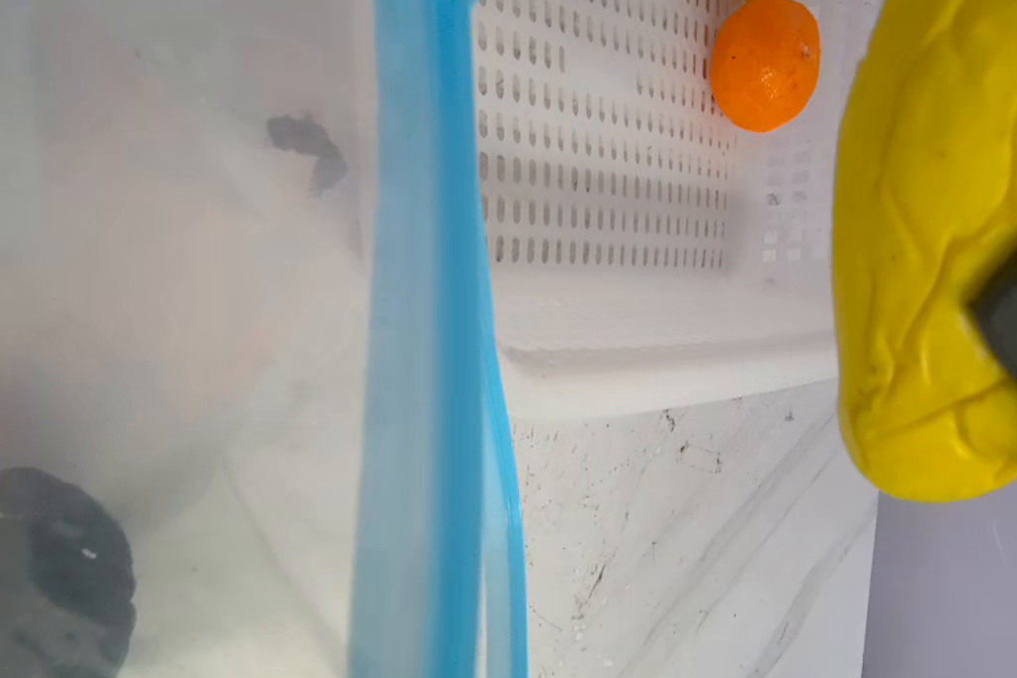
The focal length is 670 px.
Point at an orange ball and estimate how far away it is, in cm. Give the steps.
Pixel: (762, 70)
Edges: (712, 55), (818, 72)
Apparent span = sqrt((818 - 712)^2 + (72 - 55)^2) = 107 px
Actual span ≈ 5.5 cm
Distance from the camera = focal length * actual span / apparent span = 670 * 5.5 / 107 = 34.4 cm
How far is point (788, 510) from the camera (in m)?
0.517
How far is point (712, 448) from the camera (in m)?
0.436
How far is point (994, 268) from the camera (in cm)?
11.0
